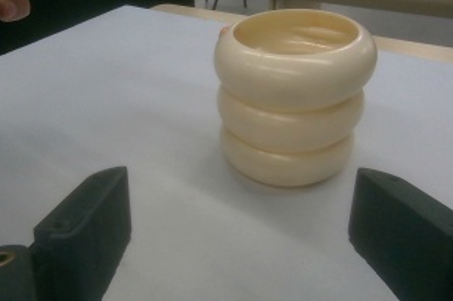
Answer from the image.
How wide is the cream holder at [276, 137], so I know how far to open the claw? -> 3.7 inches
depth of the cream holder at [276, 137] -> 8.0 inches
